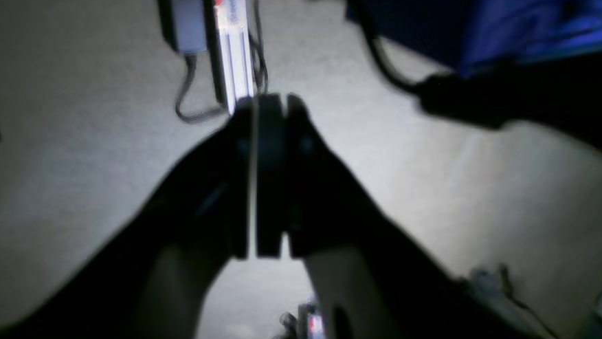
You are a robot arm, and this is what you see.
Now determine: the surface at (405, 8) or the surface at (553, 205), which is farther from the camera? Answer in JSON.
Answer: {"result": "surface at (553, 205)"}
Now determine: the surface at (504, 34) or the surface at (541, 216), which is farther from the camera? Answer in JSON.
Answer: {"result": "surface at (541, 216)"}
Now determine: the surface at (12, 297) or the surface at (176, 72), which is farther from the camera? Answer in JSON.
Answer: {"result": "surface at (12, 297)"}
